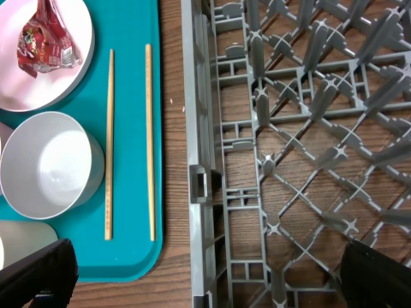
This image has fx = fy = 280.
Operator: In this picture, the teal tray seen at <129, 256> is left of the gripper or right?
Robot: left
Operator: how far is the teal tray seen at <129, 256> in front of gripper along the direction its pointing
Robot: 16.6cm
